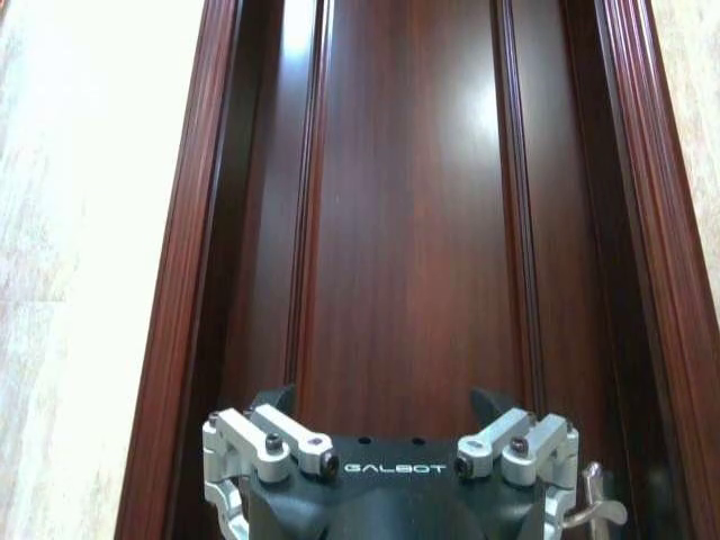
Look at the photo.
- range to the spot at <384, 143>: 0.743m
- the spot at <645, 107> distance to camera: 0.580m
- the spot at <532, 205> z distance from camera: 0.673m
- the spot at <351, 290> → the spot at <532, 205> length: 0.354m
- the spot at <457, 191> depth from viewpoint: 0.700m
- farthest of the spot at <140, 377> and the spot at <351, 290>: the spot at <351, 290>
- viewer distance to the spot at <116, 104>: 0.665m
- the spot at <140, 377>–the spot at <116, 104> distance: 0.387m
